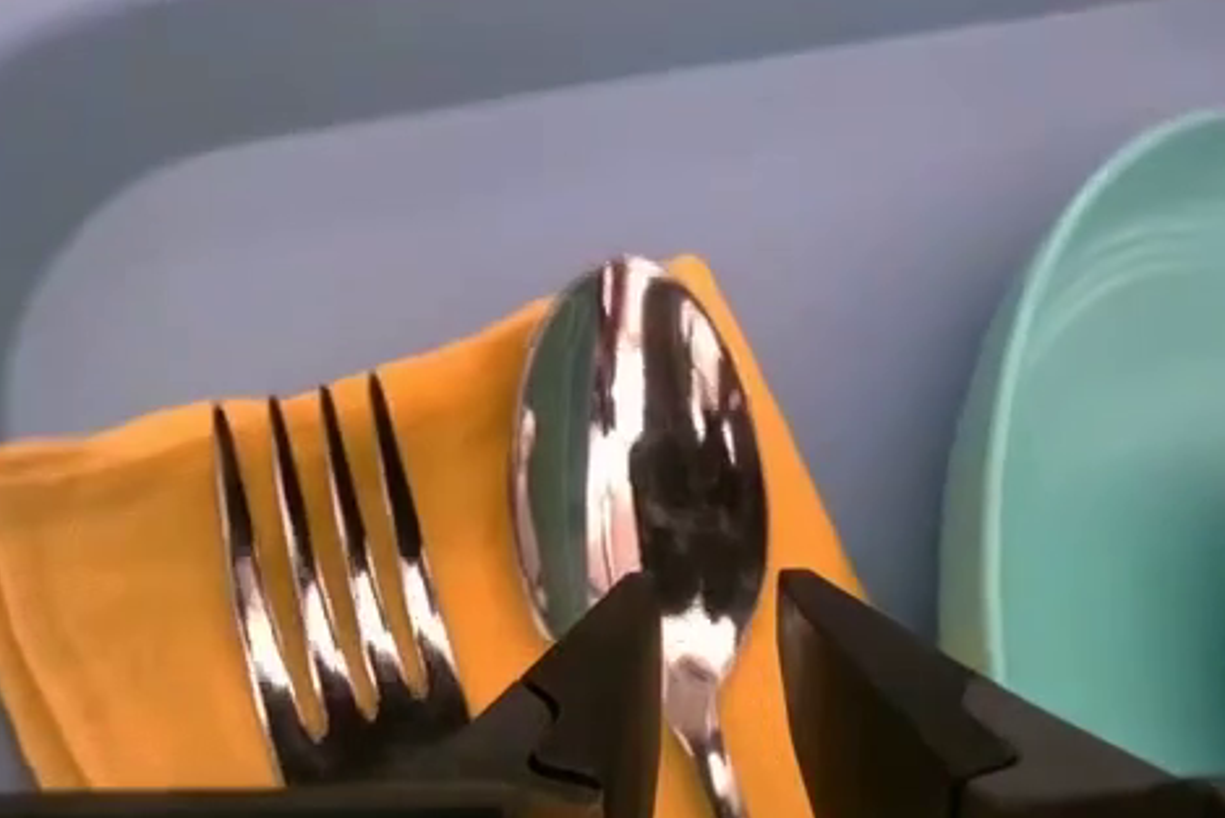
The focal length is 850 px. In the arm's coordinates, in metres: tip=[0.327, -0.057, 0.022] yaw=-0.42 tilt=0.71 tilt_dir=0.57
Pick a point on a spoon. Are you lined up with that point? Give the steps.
Spoon: at (641, 482)
Spot straight below the gripper: (621, 608)
Gap right in the image ≈ -0.005 m (measured in the arm's xy plane; from this camera angle, the point appears right of the landing spot)
Gap up in the image ≈ 0.016 m
Image right, in the arm's axes = (cos(yaw), sin(yaw)) = (cos(-0.42), sin(-0.42)) = (0.913, -0.408)
Image up, in the arm's axes = (-sin(yaw), cos(yaw)) = (0.408, 0.913)
Move = gap right × image right + gap up × image up = -0.005 × (0.913, -0.408) + 0.016 × (0.408, 0.913) = (0.002, 0.017) m
Target = tip + move = (0.327, -0.057) + (0.002, 0.017) = (0.329, -0.040) m
Length of the move = √(0.002² + 0.017²) = 0.017 m
Lined up (within 0.02 m)? 0.017 < 0.02, so yes
